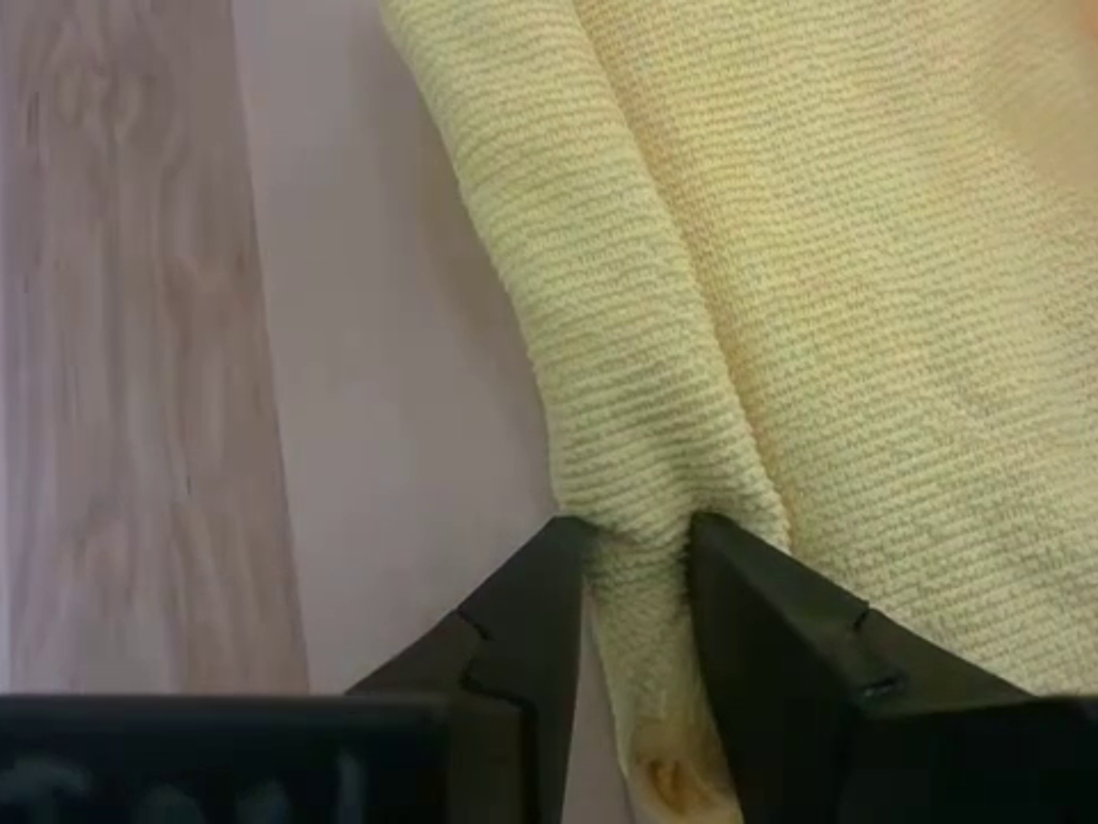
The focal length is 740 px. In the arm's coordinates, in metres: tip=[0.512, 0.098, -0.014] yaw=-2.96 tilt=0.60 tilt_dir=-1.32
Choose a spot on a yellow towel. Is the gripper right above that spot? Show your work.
Yellow towel: pixel (634, 493)
Where the gripper would land: (637, 541)
Error right in the image ≈ 0.000 m
Error up in the image ≈ 0.005 m
Image right, in the arm's axes = (cos(yaw), sin(yaw)) = (cos(-2.96), sin(-2.96)) = (-0.984, -0.181)
Image up, in the arm's axes = (-sin(yaw), cos(yaw)) = (0.181, -0.984)
Move = error right × image right + error up × image up = 0.000 × (-0.984, -0.181) + 0.005 × (0.181, -0.984) = (0.001, -0.005) m
Target = tip + move = (0.512, 0.098) + (0.001, -0.005) = (0.513, 0.093) m
Length of the move = √(0.001² + (-0.005)²) = 0.005 m
Lined up (within 0.02 m)? 0.005 < 0.02, so yes
